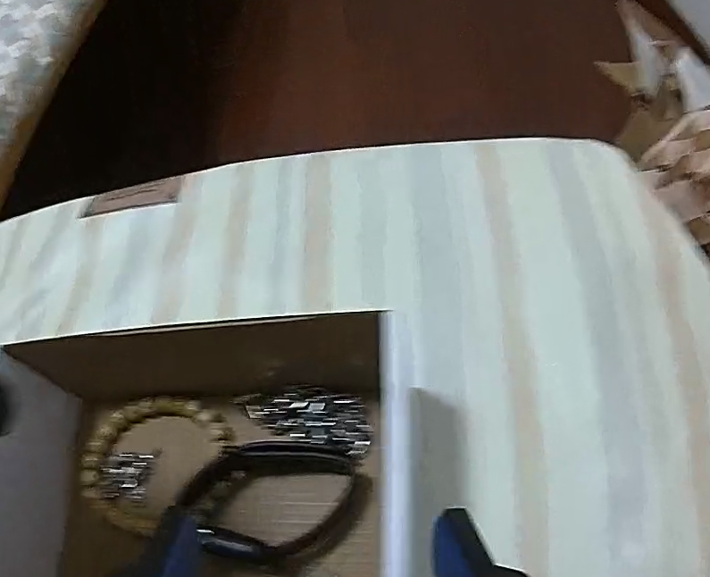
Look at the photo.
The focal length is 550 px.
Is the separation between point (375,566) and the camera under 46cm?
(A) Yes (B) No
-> A
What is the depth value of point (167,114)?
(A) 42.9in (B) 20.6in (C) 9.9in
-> A
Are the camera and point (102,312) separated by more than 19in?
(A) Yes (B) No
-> B
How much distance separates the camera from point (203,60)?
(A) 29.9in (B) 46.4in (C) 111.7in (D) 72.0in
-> B
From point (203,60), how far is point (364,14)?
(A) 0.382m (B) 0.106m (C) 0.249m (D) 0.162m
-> A
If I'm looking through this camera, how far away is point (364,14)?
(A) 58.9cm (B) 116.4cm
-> B
